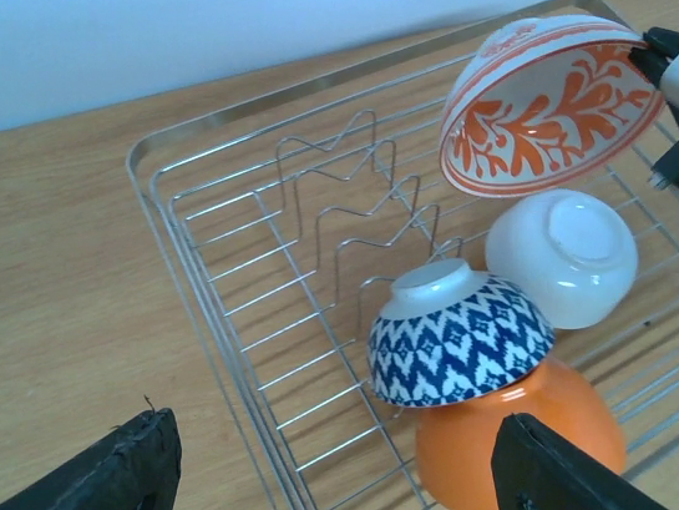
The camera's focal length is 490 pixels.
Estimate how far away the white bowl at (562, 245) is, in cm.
34.6
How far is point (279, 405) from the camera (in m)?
0.356
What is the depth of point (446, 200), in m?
0.442
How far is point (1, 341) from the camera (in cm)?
36.0
